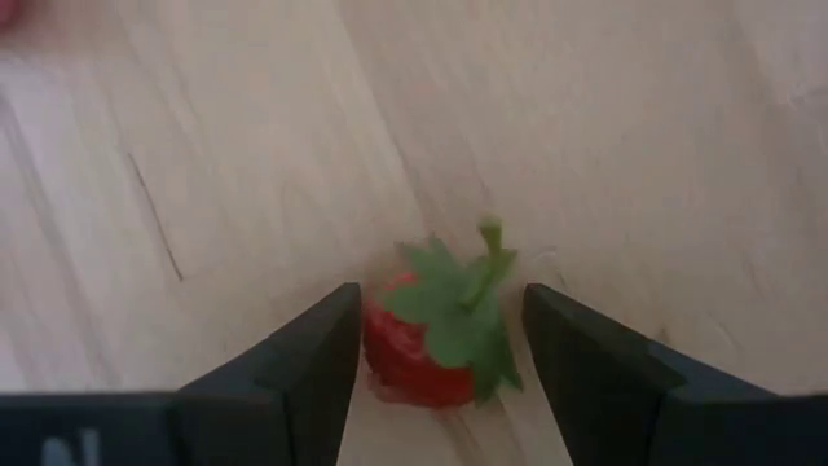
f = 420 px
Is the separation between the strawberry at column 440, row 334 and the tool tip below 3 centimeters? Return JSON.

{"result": true}

